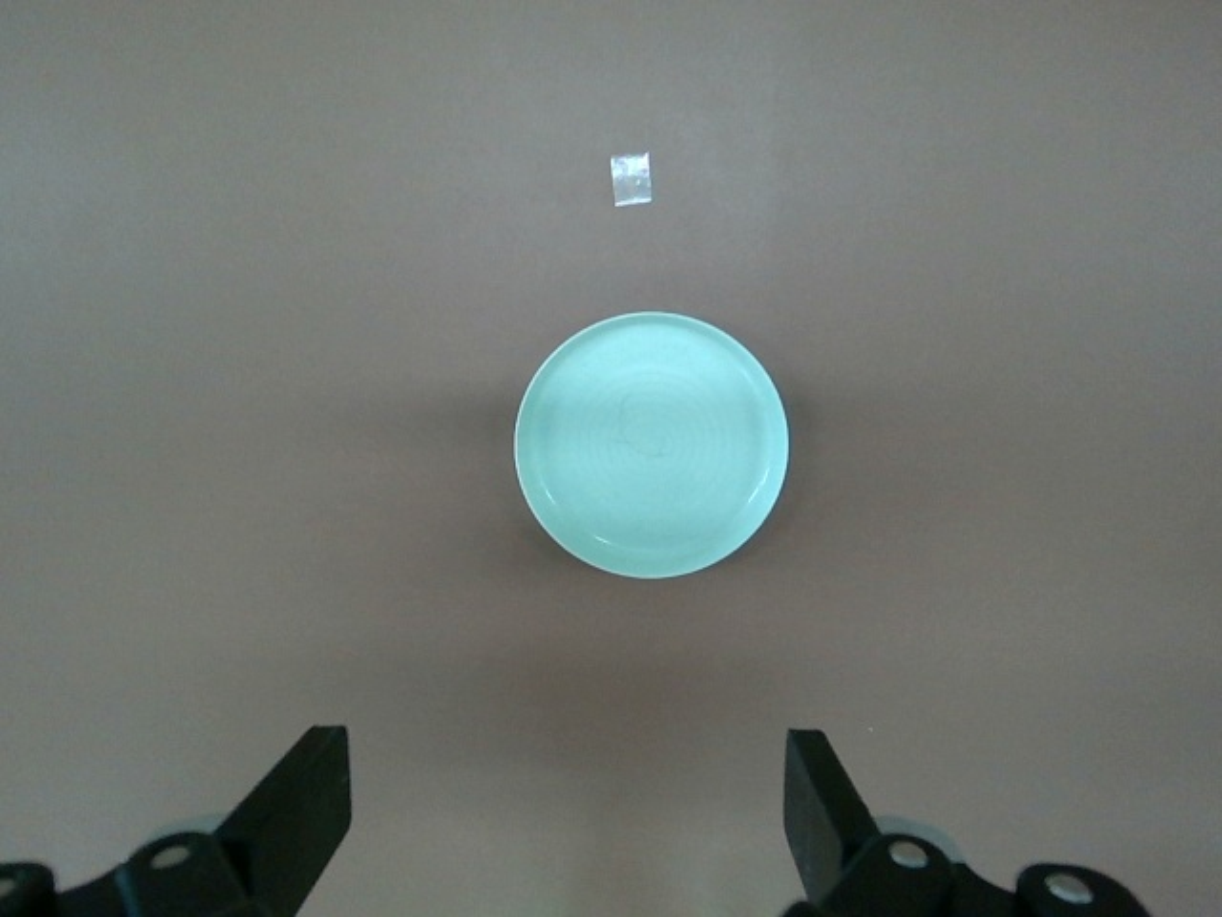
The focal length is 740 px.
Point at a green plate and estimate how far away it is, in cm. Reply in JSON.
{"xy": [652, 440], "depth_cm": 51.1}
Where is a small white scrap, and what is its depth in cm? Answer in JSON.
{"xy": [631, 170], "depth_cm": 46.5}
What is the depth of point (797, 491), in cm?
51.9
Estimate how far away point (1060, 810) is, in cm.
58.3
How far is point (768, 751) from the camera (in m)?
0.575
